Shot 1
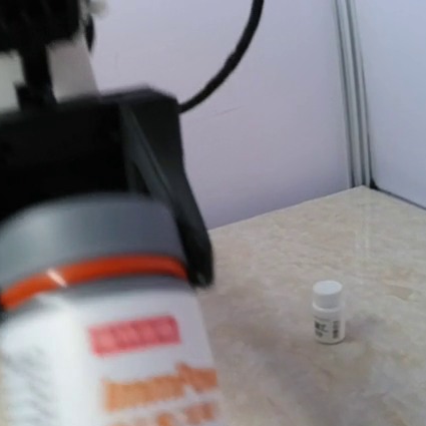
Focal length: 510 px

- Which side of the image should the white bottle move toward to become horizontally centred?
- left
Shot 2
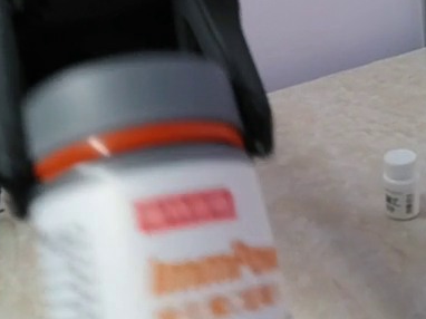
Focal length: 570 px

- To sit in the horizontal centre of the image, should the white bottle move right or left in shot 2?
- left
